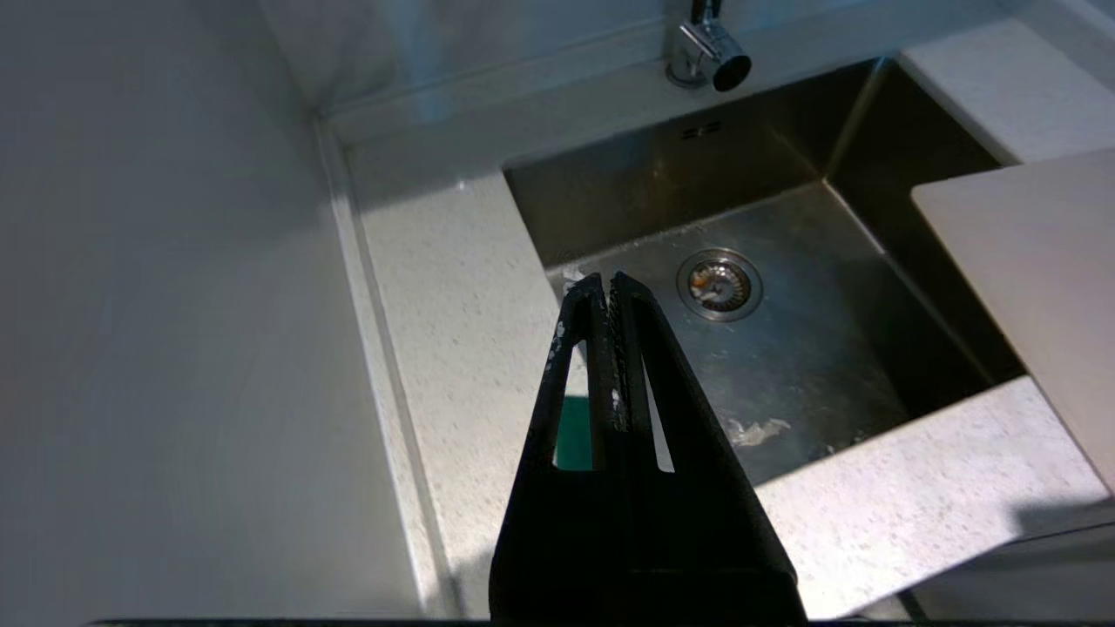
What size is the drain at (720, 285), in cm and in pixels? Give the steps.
True span ≈ 11.4 cm
Edges: (677, 285), (761, 285)
Span in the image = 761 − 677 = 84 px
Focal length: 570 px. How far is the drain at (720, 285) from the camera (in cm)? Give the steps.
Depth = focal length × true span / span in the image = 570 × 11.4 / 84 = 77.4 cm
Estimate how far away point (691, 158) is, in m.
0.703
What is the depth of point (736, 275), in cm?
76.8
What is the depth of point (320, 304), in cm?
40.5
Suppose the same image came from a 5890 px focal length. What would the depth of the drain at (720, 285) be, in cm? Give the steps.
Depth = focal length × true span / span in the image = 5890 × 11.4 / 84 = 799.4 cm
